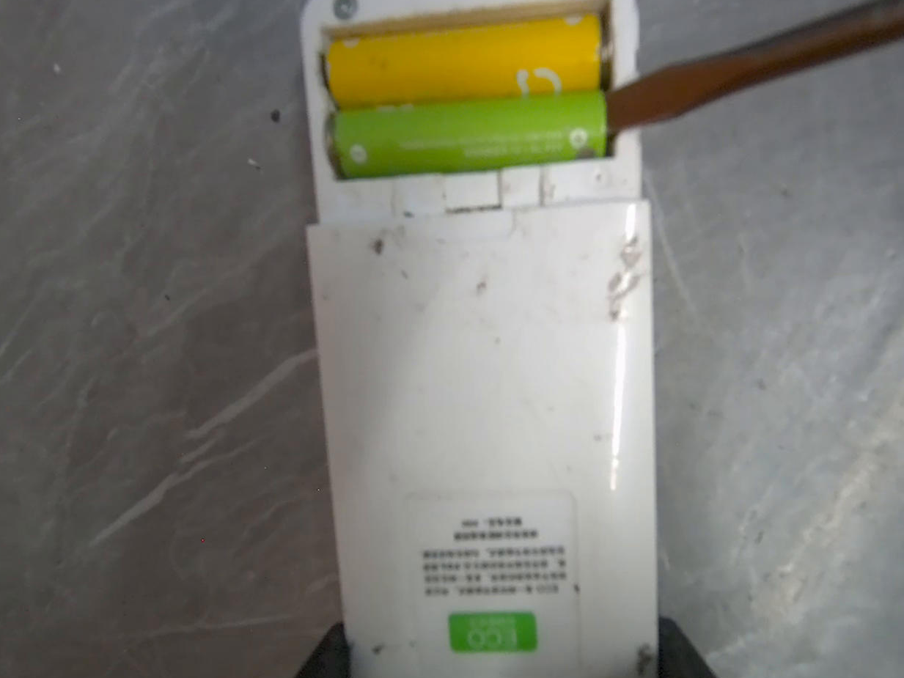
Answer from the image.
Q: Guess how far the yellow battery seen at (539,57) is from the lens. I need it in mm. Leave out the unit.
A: 78
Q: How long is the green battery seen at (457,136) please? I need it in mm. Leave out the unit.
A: 44
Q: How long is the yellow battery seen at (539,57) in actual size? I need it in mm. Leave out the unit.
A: 45
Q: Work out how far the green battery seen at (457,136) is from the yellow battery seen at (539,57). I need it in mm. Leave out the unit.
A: 18
